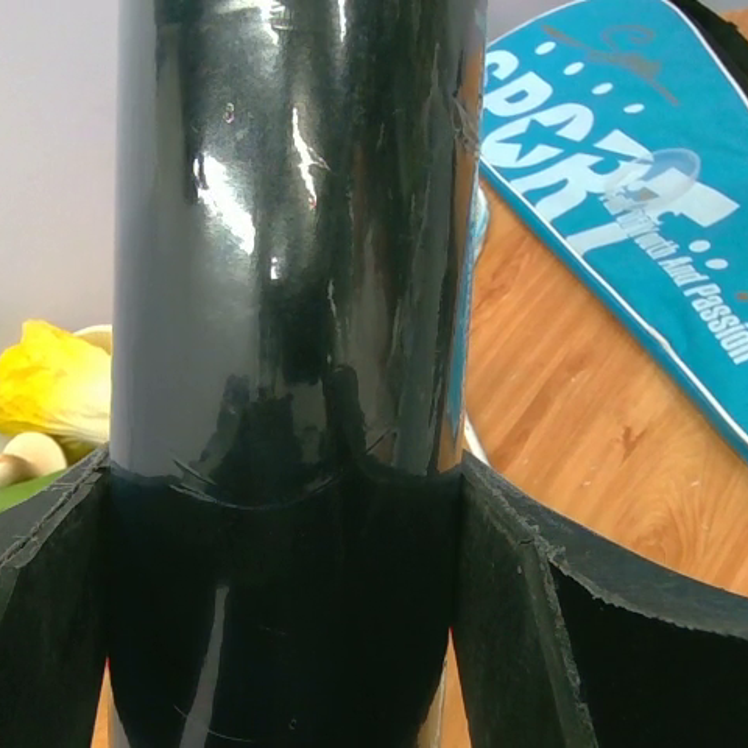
Input: How far forward, along the gripper's axis, is the long black tube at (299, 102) from the tips of the jaws? (in mm)
Output: 8
Input: Are the gripper and the long black tube aligned to within 40 mm? (yes/no)
Output: no
